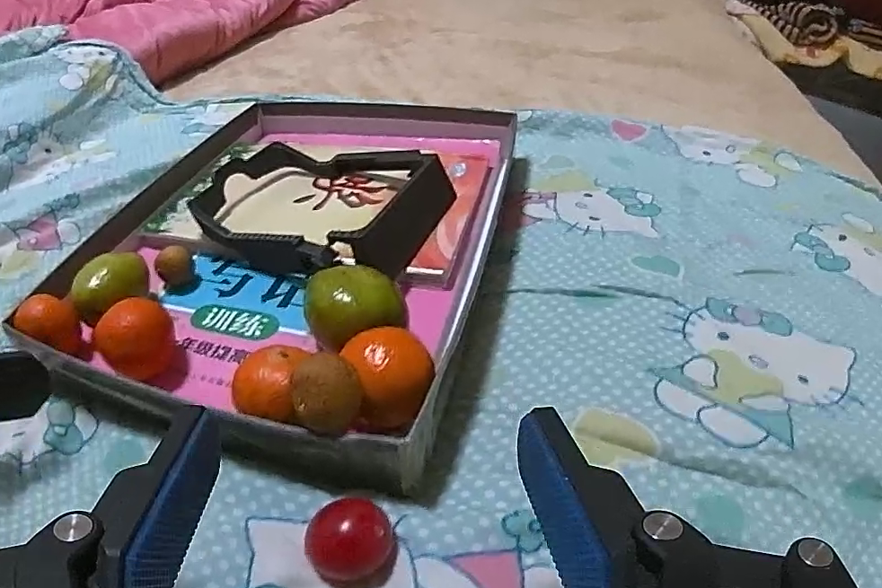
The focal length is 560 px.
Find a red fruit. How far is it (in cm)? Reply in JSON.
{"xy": [351, 534], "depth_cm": 16.0}
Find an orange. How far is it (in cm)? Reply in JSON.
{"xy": [261, 380], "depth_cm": 20.0}
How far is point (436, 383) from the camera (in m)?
0.197
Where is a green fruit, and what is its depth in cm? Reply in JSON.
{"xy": [347, 299], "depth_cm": 23.2}
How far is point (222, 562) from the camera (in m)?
0.172
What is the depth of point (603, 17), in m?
0.833
